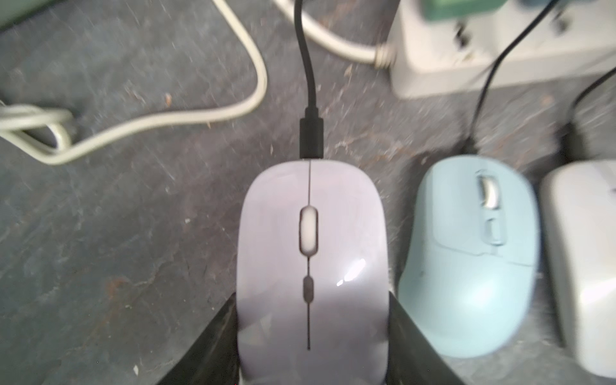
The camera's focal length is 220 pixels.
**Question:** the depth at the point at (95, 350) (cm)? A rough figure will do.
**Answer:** Maybe 16 cm.

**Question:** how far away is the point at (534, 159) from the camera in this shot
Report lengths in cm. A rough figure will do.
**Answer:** Maybe 14 cm.

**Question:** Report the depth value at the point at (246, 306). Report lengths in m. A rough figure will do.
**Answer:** 0.07 m or so.

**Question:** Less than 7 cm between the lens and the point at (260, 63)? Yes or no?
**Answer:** no

